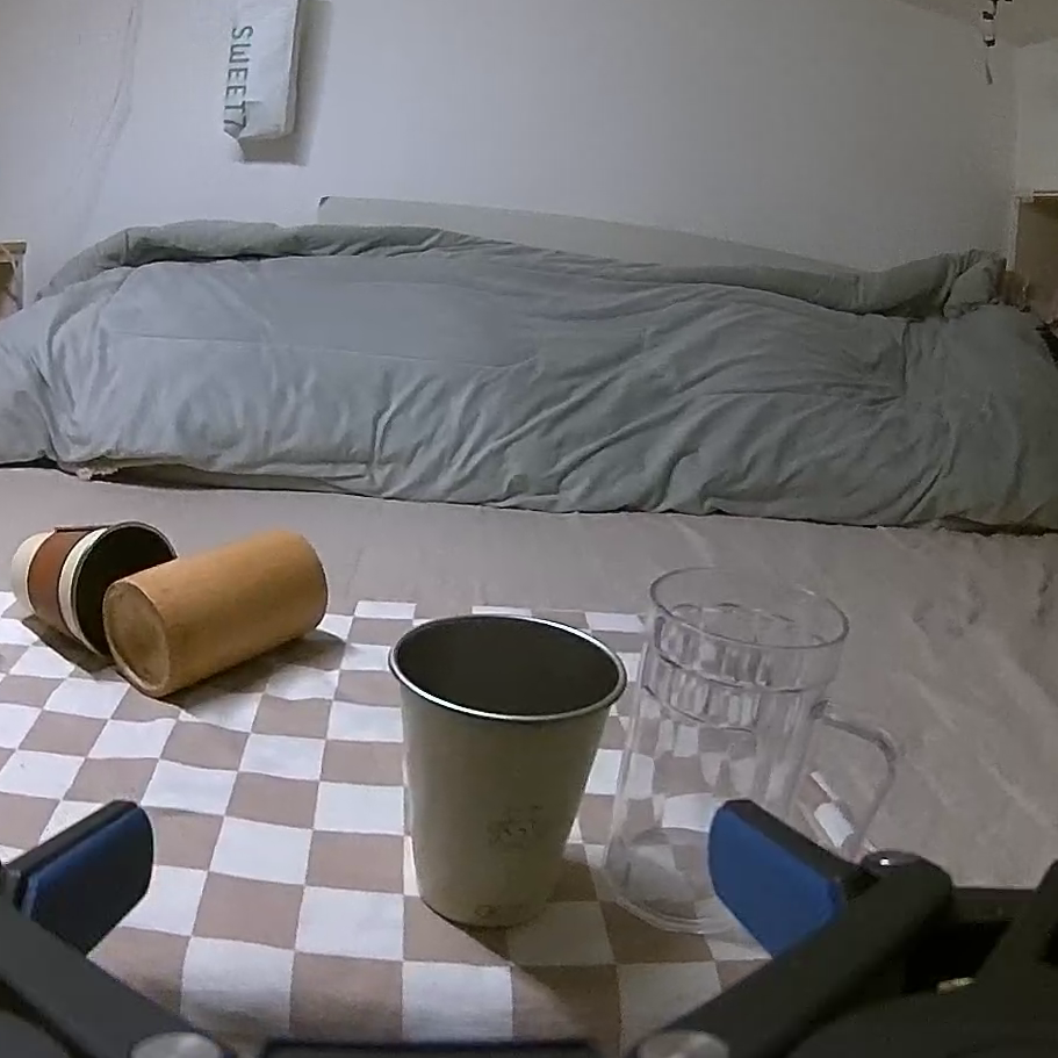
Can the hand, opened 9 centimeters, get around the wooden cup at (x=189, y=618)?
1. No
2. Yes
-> 2.
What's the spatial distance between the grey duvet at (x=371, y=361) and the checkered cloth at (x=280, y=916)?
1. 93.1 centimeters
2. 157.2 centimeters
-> 1.
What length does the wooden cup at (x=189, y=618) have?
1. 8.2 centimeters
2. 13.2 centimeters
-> 2.
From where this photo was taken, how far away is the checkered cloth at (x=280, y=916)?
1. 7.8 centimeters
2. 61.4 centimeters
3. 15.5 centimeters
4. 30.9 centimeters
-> 4.
